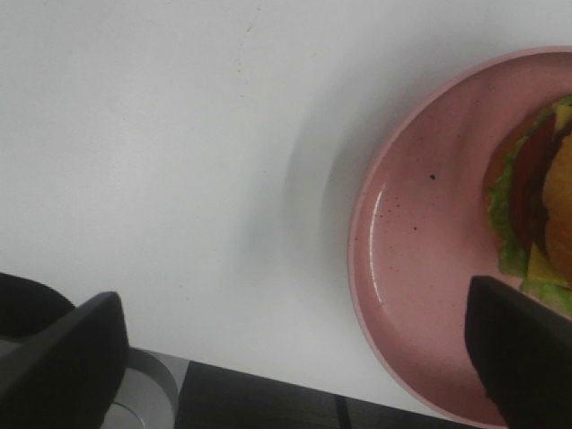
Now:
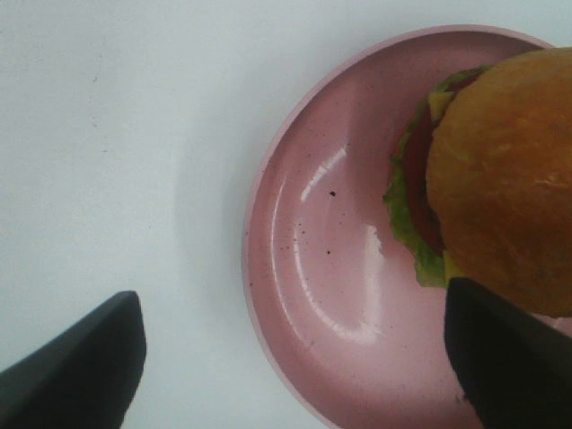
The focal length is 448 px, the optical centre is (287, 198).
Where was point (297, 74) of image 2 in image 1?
[428, 65]
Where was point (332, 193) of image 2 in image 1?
[432, 177]
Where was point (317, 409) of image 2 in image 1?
[386, 360]
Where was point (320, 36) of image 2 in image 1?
[454, 35]
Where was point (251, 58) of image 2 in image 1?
[392, 44]
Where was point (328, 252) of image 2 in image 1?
[415, 228]
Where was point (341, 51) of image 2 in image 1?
[470, 52]
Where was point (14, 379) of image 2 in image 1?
on the gripper
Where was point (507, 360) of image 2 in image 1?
on the gripper
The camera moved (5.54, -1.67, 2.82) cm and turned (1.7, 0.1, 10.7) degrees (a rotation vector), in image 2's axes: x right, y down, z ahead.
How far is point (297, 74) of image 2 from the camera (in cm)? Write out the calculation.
Same point in image 1: (428, 65)
Lens distortion: small
Corrected for the turn = (428, 65) rotated by (-1.7, -0.1, -10.7) degrees = (400, 56)
Disparity in x = 400 - 297 = 103 px
Pixels from centre = 400 - 287 = 113 px
Depth = (focal length * move right - pixels from centre * move ahead) / disparity = (448 * 5.54 - 113 * 2.82) / 103 = (2481.92 - 318.66) / 103 = 2163.26 / 103 = 21.0 cm
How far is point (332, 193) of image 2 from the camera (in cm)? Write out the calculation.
Same point in image 1: (432, 177)
Lens distortion: small
Corrected for the turn = (432, 177) rotated by (-1.7, -0.1, -10.7) degrees = (426, 164)
Disparity in x = 426 - 332 = 94 px
Pixels from centre = 426 - 287 = 139 px
Depth = (focal length * move right - pixels from centre * move ahead) / disparity = (448 * 5.54 - 139 * 2.82) / 94 = (2481.92 - 391.98) / 94 = 2089.94 / 94 = 22.2 cm
